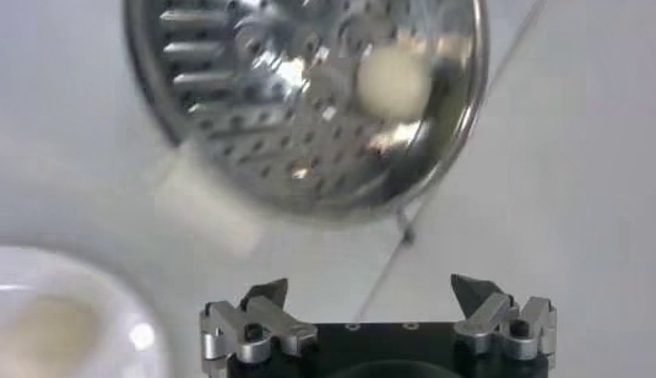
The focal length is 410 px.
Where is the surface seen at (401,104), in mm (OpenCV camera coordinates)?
(69, -78, 372)

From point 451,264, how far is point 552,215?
139 mm

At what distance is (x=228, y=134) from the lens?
337 millimetres

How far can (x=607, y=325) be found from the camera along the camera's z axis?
0.362m

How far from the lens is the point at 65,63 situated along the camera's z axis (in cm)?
41.1

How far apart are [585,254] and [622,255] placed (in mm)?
35

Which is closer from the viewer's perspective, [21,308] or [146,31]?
[146,31]

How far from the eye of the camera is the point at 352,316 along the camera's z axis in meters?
0.576

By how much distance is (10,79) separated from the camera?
1.290ft

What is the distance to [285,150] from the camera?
362mm

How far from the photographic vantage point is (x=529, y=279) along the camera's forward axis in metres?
0.445

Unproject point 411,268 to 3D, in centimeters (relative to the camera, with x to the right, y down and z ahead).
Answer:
(11.9, 11.3, 56.9)

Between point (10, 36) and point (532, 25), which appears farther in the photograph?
point (532, 25)

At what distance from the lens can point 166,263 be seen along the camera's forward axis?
0.463 m

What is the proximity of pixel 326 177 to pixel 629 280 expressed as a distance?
1.017 feet

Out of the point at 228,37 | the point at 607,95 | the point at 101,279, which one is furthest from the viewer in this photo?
the point at 607,95

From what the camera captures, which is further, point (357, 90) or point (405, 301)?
point (405, 301)

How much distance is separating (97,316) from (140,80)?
10.48 inches

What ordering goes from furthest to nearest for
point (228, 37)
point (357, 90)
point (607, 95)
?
1. point (607, 95)
2. point (357, 90)
3. point (228, 37)

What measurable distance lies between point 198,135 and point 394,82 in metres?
0.181

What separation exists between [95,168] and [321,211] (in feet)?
0.862

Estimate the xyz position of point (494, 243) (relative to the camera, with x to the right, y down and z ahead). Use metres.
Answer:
(0.212, 0.069, 0.499)

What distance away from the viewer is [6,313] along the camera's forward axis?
1.306ft
